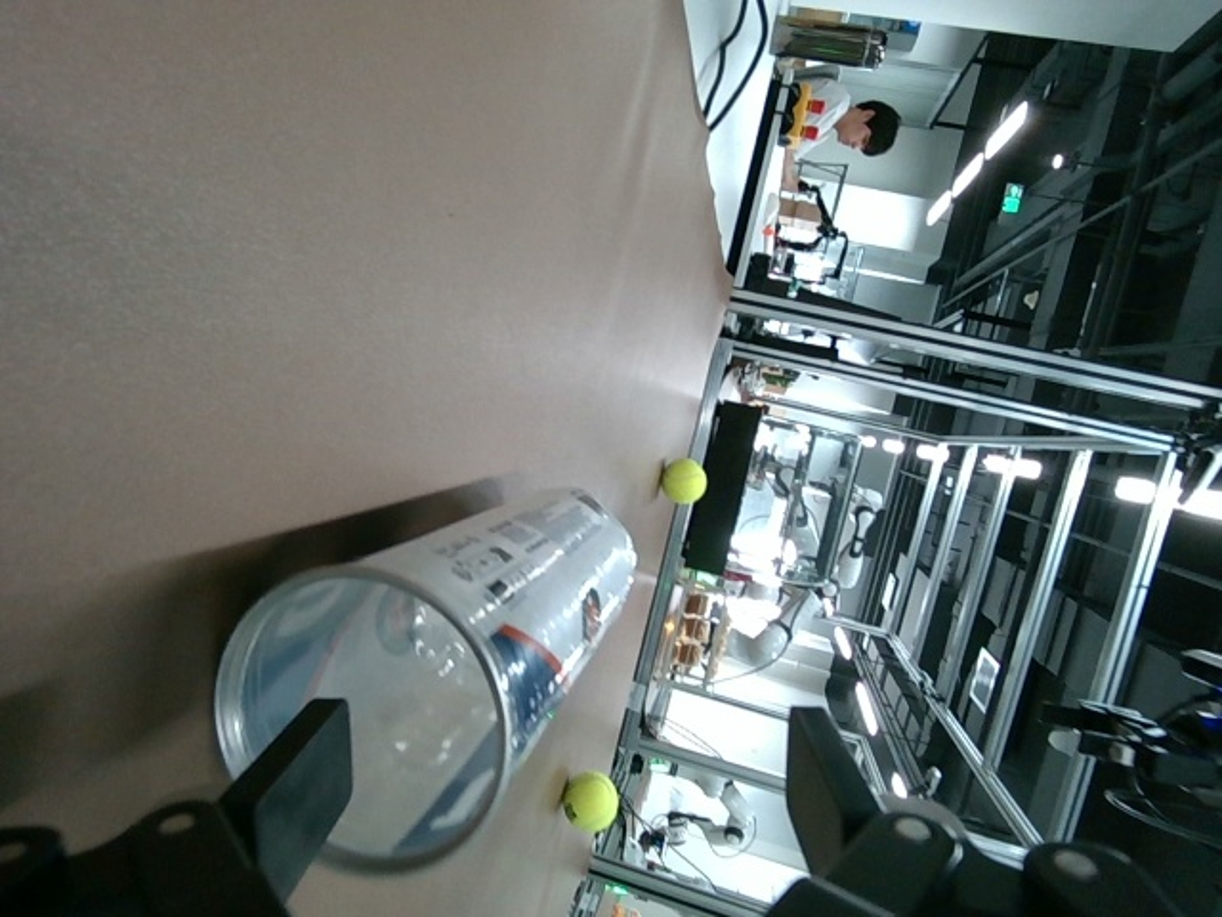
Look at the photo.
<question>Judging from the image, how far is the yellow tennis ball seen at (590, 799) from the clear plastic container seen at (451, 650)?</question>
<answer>approx. 727 millimetres</answer>
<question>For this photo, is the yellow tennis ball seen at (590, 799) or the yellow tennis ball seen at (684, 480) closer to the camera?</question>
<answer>the yellow tennis ball seen at (590, 799)</answer>
